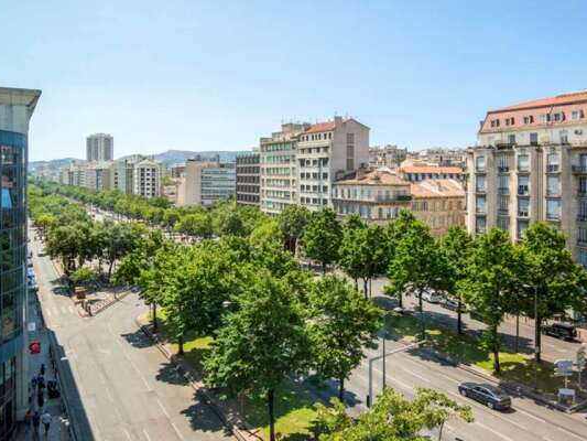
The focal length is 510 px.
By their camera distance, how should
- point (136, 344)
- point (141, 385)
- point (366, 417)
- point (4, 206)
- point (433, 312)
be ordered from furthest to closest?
point (433, 312), point (136, 344), point (141, 385), point (4, 206), point (366, 417)

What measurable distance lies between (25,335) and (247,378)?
19.5 meters

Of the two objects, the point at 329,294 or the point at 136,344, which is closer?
the point at 329,294

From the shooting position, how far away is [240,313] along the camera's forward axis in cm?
3628

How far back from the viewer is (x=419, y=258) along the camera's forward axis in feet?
190

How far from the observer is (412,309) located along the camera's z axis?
72252 mm

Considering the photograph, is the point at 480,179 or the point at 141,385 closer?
the point at 141,385

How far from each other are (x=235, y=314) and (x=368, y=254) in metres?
35.6

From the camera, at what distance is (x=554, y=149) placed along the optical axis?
68.9 m

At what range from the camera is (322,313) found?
1644 inches

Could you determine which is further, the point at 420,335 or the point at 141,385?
the point at 420,335

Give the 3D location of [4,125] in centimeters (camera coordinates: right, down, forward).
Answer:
(-2418, -798, 4288)

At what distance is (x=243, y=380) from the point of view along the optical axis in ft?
116

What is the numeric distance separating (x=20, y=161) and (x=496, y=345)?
44066mm

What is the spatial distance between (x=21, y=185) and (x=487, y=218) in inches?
2525

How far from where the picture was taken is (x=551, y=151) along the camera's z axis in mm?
69452

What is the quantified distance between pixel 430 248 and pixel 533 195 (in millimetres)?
23329

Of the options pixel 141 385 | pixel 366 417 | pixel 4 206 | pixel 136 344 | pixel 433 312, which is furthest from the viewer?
pixel 433 312

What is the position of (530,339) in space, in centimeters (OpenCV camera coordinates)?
(2785, 1393, 6068)

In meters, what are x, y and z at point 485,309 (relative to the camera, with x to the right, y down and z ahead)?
(18.00, 8.33, 48.42)

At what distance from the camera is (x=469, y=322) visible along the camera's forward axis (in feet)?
220

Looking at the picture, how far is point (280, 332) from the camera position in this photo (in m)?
35.0

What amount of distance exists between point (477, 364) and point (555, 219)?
27.4 meters
